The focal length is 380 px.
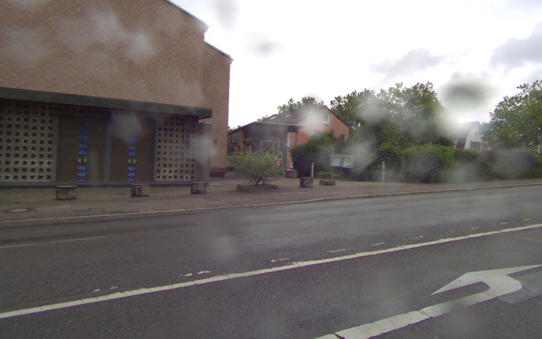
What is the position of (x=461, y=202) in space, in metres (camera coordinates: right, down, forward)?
(5.75, 0.95, 11.36)

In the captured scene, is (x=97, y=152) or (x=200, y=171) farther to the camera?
(x=200, y=171)

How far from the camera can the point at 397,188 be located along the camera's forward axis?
16.1 meters

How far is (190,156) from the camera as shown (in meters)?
21.0

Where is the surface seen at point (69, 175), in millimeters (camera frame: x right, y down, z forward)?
(-9362, 258, 18118)

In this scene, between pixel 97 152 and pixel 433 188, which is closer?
pixel 433 188

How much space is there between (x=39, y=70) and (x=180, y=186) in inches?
407

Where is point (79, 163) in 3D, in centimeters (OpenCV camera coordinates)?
(-903, -30, 1835)

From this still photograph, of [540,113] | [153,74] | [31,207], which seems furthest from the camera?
[540,113]

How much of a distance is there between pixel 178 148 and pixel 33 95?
22.7 ft

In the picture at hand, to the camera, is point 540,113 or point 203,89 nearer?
point 203,89

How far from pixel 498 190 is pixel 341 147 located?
1220 cm

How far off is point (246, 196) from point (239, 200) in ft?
1.91

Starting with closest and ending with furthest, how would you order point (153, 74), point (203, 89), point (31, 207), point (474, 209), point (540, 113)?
1. point (474, 209)
2. point (31, 207)
3. point (153, 74)
4. point (203, 89)
5. point (540, 113)

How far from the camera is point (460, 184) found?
18.2 meters

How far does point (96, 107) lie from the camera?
18.4 meters

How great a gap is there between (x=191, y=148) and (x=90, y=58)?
7.57 meters

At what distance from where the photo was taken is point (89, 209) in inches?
411

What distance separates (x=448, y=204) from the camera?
11.0 meters

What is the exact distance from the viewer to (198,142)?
20.5 metres

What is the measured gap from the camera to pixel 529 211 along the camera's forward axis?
9333mm

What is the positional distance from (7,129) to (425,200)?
1721 centimetres

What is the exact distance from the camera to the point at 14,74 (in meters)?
19.8
